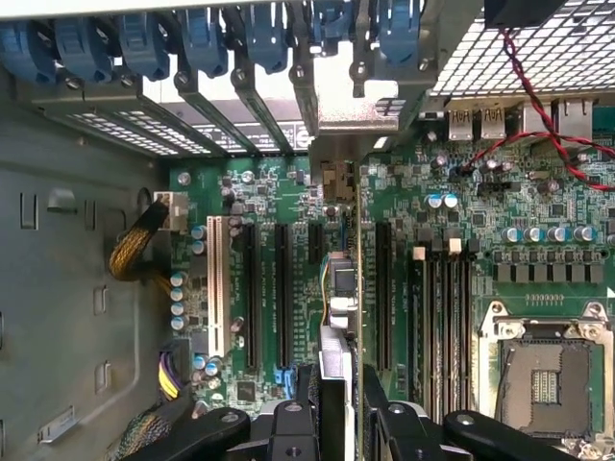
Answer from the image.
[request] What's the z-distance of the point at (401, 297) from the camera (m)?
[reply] roughly 0.233 m
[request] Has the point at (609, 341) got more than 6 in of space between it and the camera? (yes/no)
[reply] yes
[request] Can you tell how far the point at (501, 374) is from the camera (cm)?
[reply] roughly 22.6 cm
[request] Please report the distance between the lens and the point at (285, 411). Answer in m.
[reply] roughly 0.105 m
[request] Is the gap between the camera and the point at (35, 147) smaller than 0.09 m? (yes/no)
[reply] no
